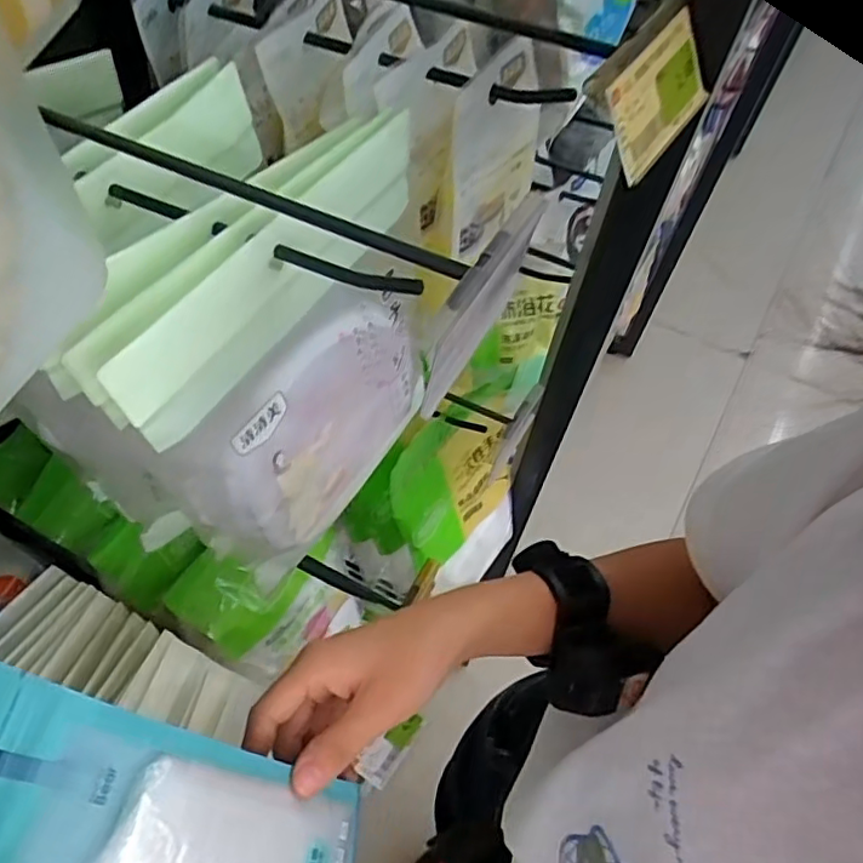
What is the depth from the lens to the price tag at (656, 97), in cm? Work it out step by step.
Edges: (686, 7), (629, 186)
Actual span parallel to the image plane ≈ 8.3 cm
Span in the image = sqrt((686 - 629)^2 + (186 - 7)^2) = 188 px
Focal length ≈ 690 px
Depth = focal length * actual span / span in the image = 690 * 8.3 / 188 = 30.5 cm
